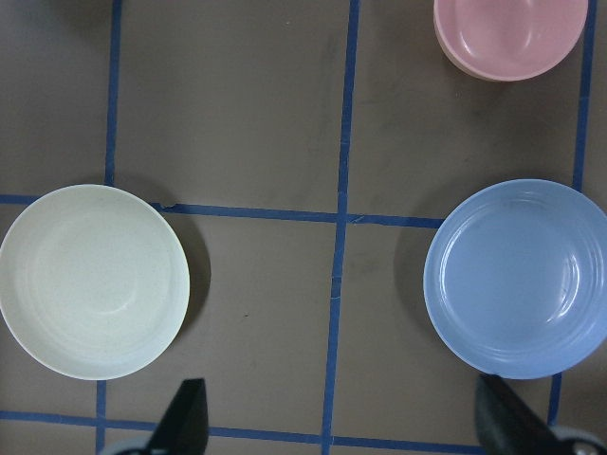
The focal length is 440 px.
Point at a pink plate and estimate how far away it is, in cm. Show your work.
Position in the image: (498, 40)
Endpoints: (438, 40), (577, 40)
Apparent size = 577 - 438 = 139 px
Real size ≈ 12.6 cm
Distance = focal length * real size / apparent size = 440 * 12.6 / 139 = 39.9 cm
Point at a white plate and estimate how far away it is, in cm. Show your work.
Position in the image: (96, 277)
Endpoints: (94, 185), (94, 378)
Apparent size = 378 - 185 = 193 px
Real size ≈ 19.9 cm
Distance = focal length * real size / apparent size = 440 * 19.9 / 193 = 45.4 cm
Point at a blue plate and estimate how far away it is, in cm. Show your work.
Position in the image: (515, 291)
Endpoints: (515, 180), (515, 377)
Apparent size = 377 - 180 = 197 px
Real size ≈ 19.9 cm
Distance = focal length * real size / apparent size = 440 * 19.9 / 197 = 44.4 cm
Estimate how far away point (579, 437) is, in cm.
46.7
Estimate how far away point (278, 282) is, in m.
0.47
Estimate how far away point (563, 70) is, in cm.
44.7
